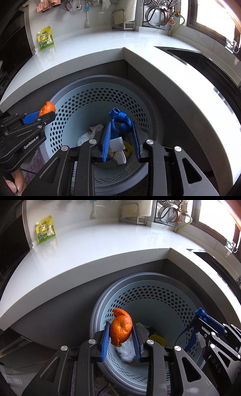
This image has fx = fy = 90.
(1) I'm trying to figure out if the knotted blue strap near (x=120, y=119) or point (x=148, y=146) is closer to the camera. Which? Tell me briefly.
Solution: Should be point (x=148, y=146).
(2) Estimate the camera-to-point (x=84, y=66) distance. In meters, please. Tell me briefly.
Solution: Approximately 0.206 metres.
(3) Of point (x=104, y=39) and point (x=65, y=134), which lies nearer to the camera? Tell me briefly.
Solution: Point (x=65, y=134) is the nearer one.
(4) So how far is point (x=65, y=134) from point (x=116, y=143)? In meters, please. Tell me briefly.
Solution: Looks like 0.210 metres.
